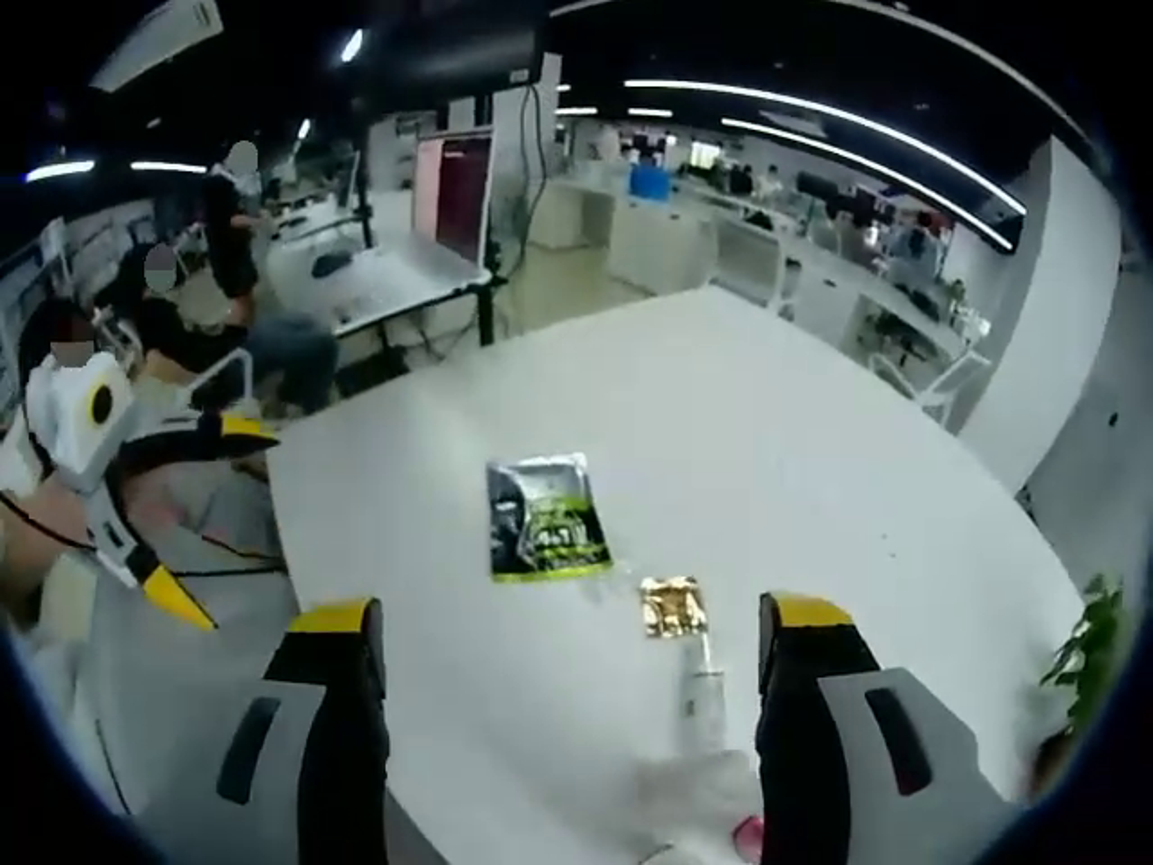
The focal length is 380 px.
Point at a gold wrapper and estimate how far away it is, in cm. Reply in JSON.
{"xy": [671, 602], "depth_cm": 33.6}
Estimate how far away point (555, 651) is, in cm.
29.7
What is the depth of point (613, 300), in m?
2.682
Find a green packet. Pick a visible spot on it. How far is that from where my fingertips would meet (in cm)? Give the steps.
Where the fingertips would meet: at (601, 590), depth ~ 12.8 cm
Green packet: at (546, 536), depth ~ 38.3 cm
Ahead = object depth - fingertip depth = 38.3 - 12.8 = 25.5 cm
Right of the fingertips ~ -3.4 cm
Down from the fingertips ~ 4.9 cm
Straight-line distance = sqrt(ahead**2 + right**2 + down**2) = sqrt(25.5**2 + (-3.4)**2 + 4.9**2) = 26.2 cm
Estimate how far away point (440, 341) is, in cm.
198.7
